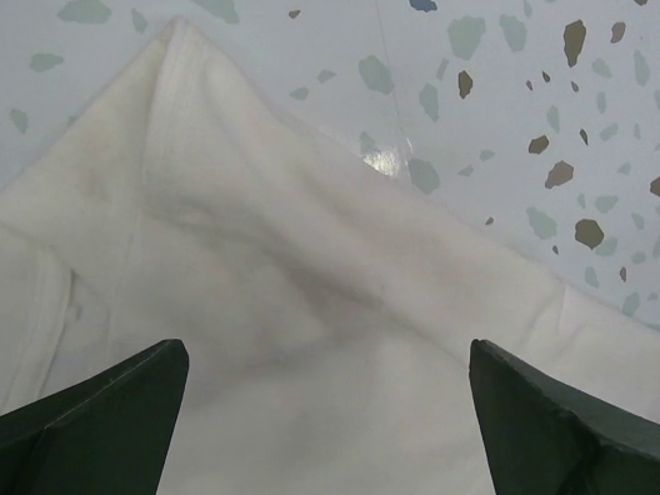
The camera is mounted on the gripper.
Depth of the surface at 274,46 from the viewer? 20.6 centimetres
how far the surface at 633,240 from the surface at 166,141 25.3 centimetres
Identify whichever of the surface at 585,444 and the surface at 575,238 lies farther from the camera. the surface at 575,238
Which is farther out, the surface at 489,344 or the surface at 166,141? the surface at 166,141
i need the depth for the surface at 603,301 26.6 centimetres
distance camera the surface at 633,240 27.2 centimetres
